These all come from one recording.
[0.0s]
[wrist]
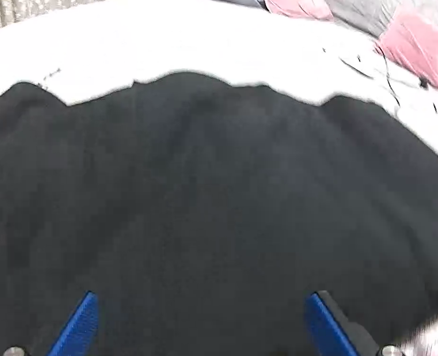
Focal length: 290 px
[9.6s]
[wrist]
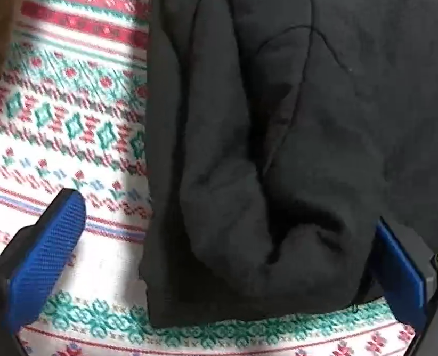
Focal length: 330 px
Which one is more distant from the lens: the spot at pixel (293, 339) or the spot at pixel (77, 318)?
The spot at pixel (293, 339).
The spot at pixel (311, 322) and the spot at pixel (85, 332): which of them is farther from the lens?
The spot at pixel (311, 322).
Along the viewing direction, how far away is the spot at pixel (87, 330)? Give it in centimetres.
12.5 centimeters.
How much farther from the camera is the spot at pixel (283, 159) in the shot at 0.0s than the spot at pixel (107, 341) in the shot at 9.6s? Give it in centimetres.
15.9 centimeters.
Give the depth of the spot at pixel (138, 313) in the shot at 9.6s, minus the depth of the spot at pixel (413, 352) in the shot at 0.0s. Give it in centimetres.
-2.6 centimeters.
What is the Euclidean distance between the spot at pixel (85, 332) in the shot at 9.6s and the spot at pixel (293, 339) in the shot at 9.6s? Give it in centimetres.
9.9 centimeters.
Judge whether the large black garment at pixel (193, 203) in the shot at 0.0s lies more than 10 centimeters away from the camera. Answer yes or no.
Yes.
